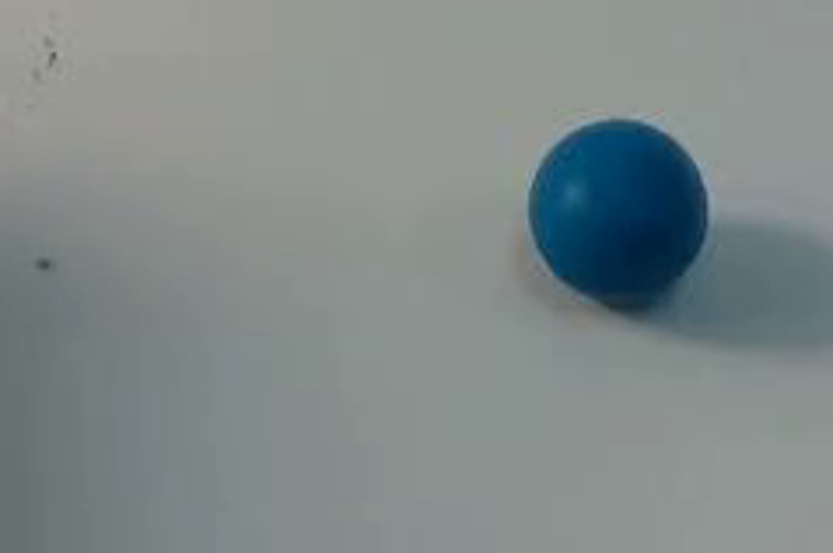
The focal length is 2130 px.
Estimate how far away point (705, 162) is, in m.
0.54
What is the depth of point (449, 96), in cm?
55.0
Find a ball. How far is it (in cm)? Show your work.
Location: (621, 208)
Opposite edges: (543, 162), (692, 261)
Apparent size = √((692 - 543)² + (261 - 162)²) = 179 px
Physical size ≈ 4.1 cm
Depth = focal length · physical size / apparent size = 2130 · 4.1 / 179 = 48.8 cm
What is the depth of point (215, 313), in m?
0.50
